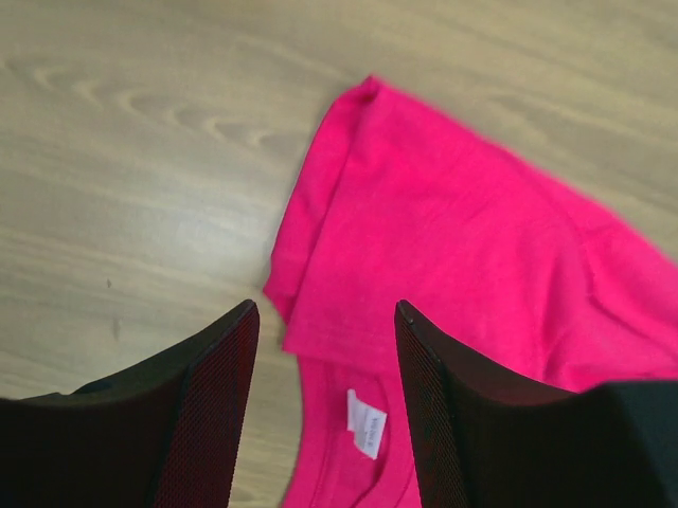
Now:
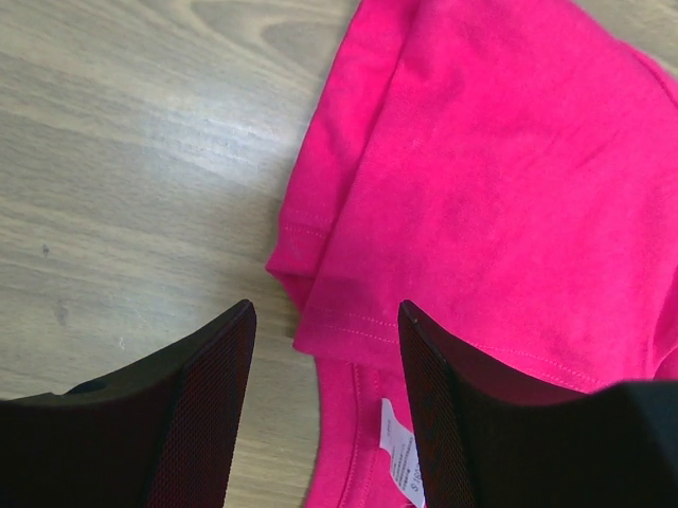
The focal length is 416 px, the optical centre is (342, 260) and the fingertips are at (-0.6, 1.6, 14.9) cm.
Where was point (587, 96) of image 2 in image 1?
[470, 174]
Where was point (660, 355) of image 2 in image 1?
[546, 349]
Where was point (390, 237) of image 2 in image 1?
[347, 267]
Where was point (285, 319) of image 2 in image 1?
[275, 331]
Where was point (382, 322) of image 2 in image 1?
[345, 328]
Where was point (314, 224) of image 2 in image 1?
[295, 260]
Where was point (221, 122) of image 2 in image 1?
[232, 195]
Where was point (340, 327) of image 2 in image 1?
[315, 333]
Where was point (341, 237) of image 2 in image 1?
[314, 267]
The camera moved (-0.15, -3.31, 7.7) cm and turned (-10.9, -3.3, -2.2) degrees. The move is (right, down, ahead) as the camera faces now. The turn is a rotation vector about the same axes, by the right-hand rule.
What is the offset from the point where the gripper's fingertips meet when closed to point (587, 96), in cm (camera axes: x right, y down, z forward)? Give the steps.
In image 1: (470, 174)
Lens distortion: small
Without the rotation = (470, 174) rotated by (10.9, 3.3, 2.2) degrees = (511, 90)
Disparity in x = 511 - 587 = -76 px
Pixels from centre = 511 - 342 = 169 px
Depth = (focal length * move right - pixels from centre * move ahead) / disparity = (416 * (-0.15) - 169 * 7.7) / (-76) = (-62.4 - 1301.3) / (-76) = -1363.7 / (-76) = 17.9 cm
Right of the camera ~ 10.7 cm
Down from the camera ~ -7.1 cm
Offset = (right, down, depth) - fingertips = (10.7, -7.1, 17.9) - (-0.6, 1.6, 14.9) = (11.3, -8.7, 3.0) cm
Is that point where the fingertips would close? no
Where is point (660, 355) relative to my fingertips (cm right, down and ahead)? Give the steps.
In image 1: (546, 349)
Lens distortion: small
Without the rotation = (546, 349) rotated by (10.9, 3.3, 2.2) degrees = (569, 278)
Disparity in x = 569 - 660 = -91 px
Pixels from centre = 569 - 342 = 227 px
Depth = (focal length * move right - pixels from centre * move ahead) / disparity = (416 * (-0.15) - 227 * 7.7) / (-91) = (-62.4 - 1747.9) / (-91) = -1810.3 / (-91) = 19.9 cm
Right of the camera ~ 15.5 cm
Down from the camera ~ 4.6 cm
Offset = (right, down, depth) - fingertips = (15.5, 4.6, 19.9) - (-0.6, 1.6, 14.9) = (16.1, 3.0, 5.0) cm
Is that point where the fingertips would close? no
